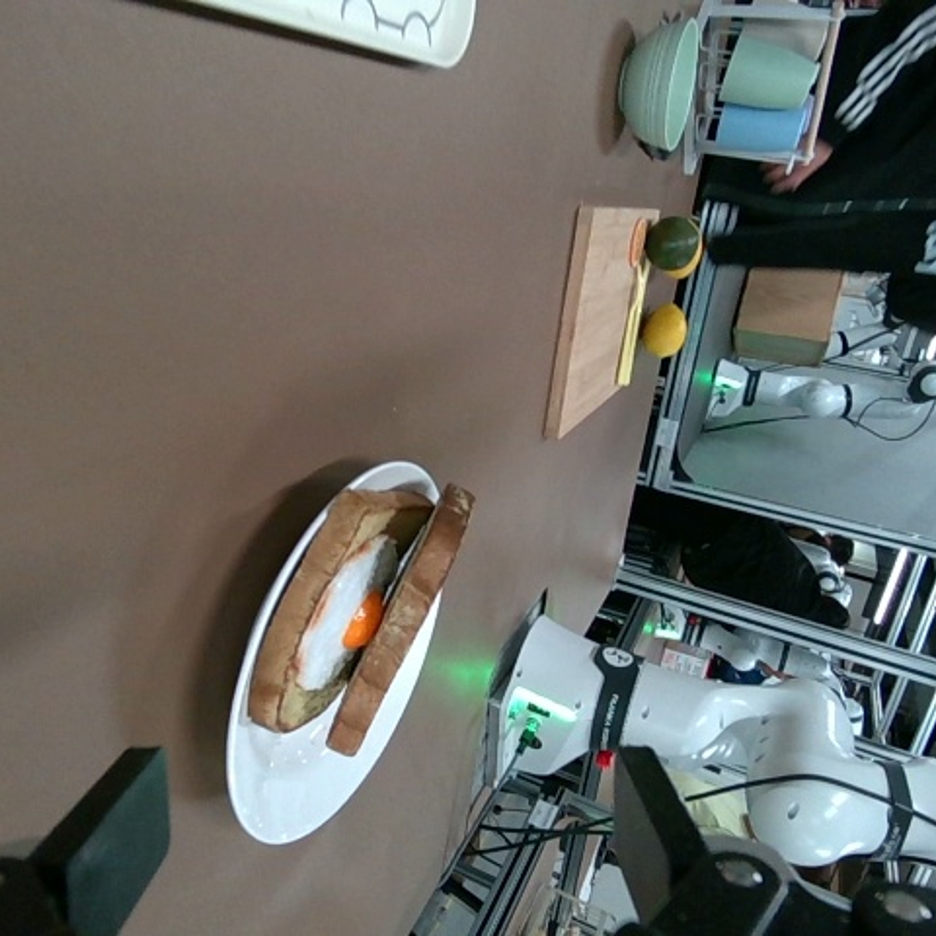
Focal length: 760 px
After mirroring the image left-to-right, is the plate at (x=281, y=790) on the left or right side?
[a] left
[b] right
[b] right
Mirror this picture across its vertical midline: is the plate at (x=281, y=790) now left or right of centre?
[a] left
[b] right
[b] right
